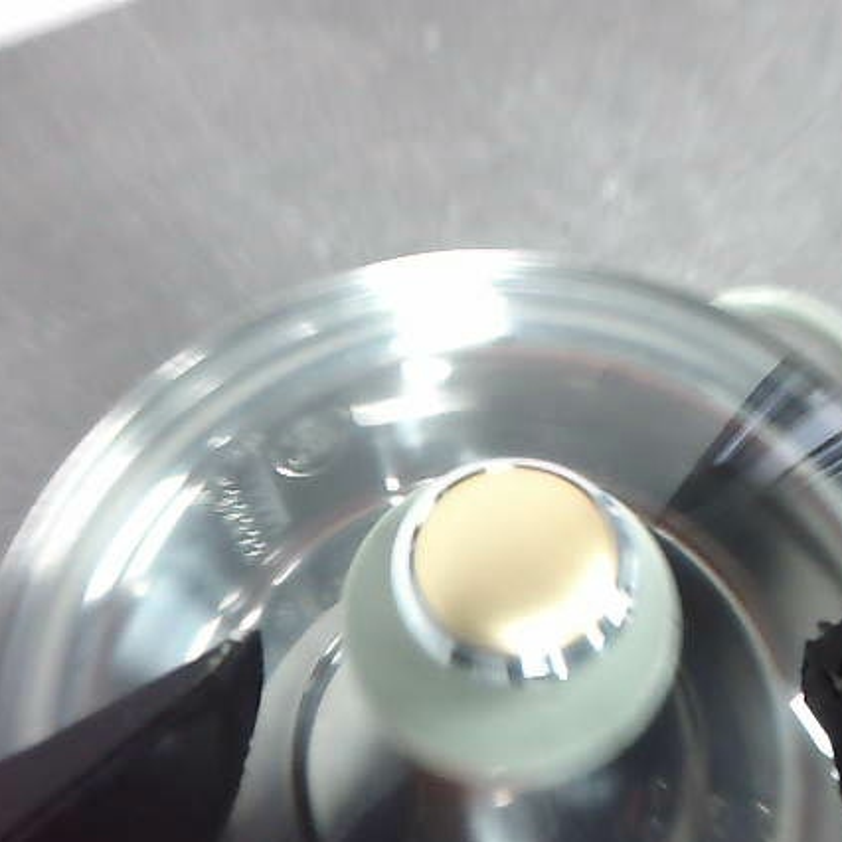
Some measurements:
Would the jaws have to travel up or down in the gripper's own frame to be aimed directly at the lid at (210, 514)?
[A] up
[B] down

[B] down

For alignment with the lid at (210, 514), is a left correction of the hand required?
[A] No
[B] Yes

[B] Yes

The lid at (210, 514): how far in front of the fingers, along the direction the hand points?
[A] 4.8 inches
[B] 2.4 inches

[A] 4.8 inches

